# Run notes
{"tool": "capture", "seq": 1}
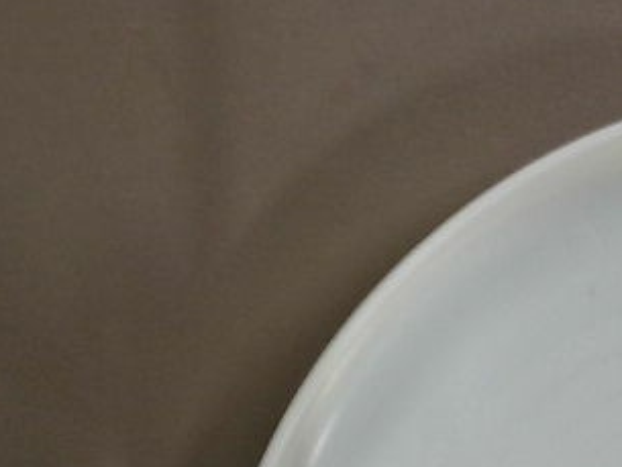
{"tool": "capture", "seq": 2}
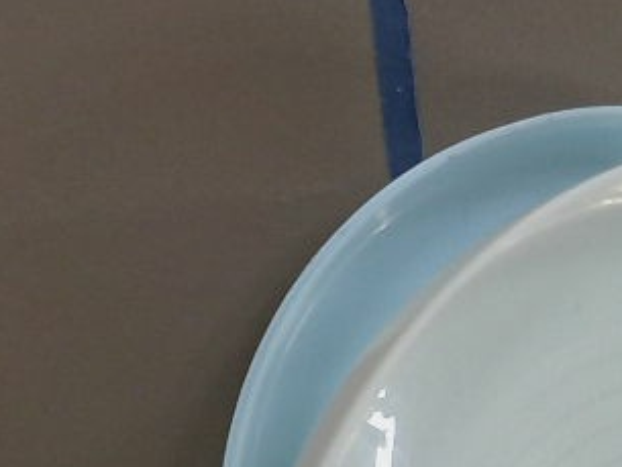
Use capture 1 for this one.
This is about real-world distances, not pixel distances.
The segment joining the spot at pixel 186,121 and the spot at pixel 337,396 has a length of 1.8 inches.
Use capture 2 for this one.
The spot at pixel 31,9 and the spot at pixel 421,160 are 4.2 inches apart.
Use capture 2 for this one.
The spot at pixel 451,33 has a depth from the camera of 10.4 inches.
